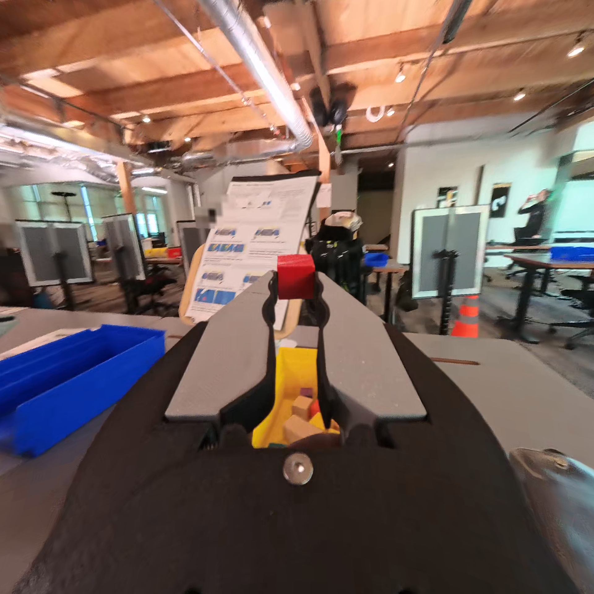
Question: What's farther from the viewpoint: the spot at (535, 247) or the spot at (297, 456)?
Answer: the spot at (535, 247)

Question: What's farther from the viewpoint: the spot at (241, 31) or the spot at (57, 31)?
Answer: the spot at (57, 31)

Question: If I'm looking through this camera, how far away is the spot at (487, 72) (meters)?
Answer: about 3.96 metres

